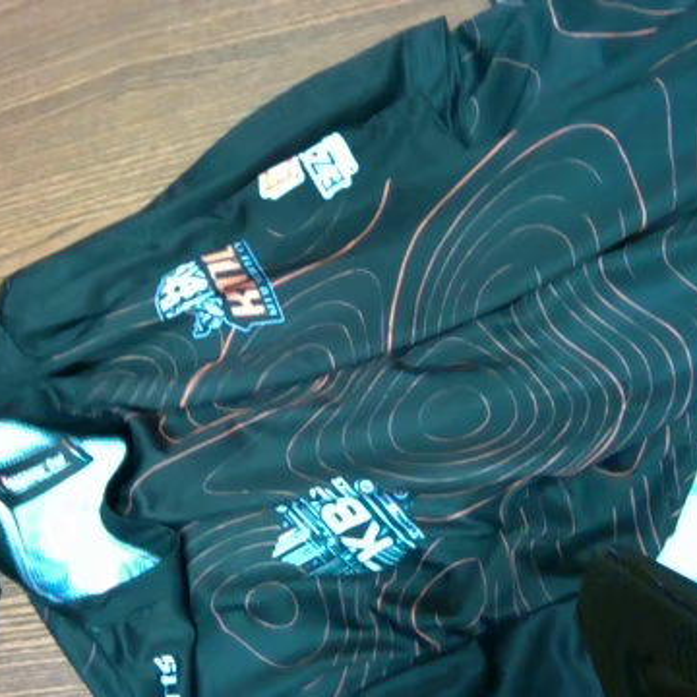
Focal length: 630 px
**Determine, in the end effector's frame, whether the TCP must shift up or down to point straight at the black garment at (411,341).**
Down.

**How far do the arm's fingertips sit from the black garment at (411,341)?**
Approx. 236 mm.

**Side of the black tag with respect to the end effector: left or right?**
Left.

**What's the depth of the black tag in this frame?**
Approx. 332 mm.

